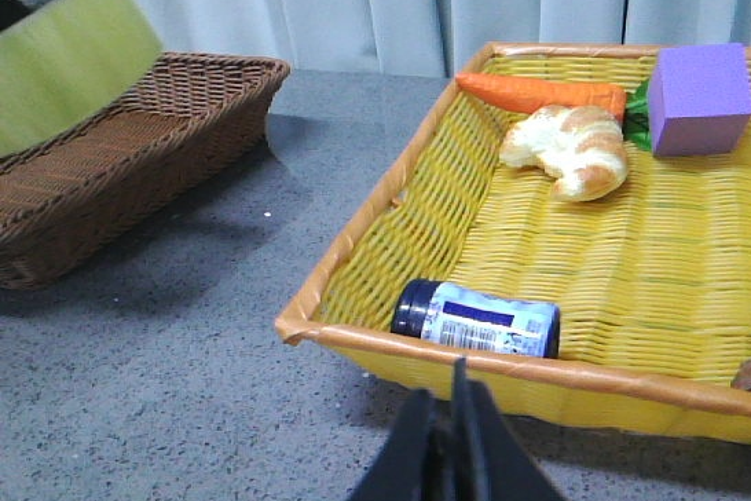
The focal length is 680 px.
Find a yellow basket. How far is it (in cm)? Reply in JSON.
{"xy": [662, 269], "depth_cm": 42.3}
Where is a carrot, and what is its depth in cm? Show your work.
Position in the image: (512, 92)
Edges: (461, 88), (624, 103)
Span in the image = √((624 - 461)² + (103 - 88)²) = 164 px
Real span ≈ 13.0 cm
Depth = focal length · real span / span in the image = 680 · 13.0 / 164 = 53.9 cm
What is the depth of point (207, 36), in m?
0.879
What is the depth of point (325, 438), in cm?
33.7
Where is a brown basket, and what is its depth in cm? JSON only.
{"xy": [80, 186], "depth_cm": 43.9}
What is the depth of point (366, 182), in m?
0.571
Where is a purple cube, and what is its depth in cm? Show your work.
Position in the image: (702, 106)
Edges: (697, 45), (704, 154)
Span in the image = √((704 - 697)² + (154 - 45)²) = 109 px
Real span ≈ 8.0 cm
Depth = focal length · real span / span in the image = 680 · 8.0 / 109 = 49.9 cm
